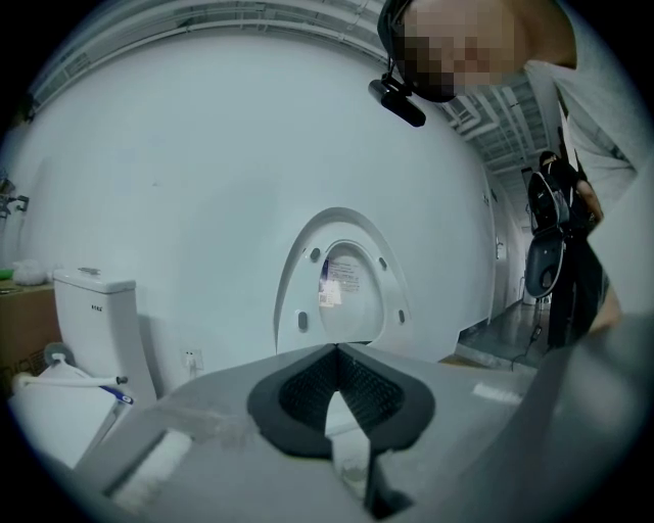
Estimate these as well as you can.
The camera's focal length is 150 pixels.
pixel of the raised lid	(342, 287)
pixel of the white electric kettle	No white electric kettle in this image
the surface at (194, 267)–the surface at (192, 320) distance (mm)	178
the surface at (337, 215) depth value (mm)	520
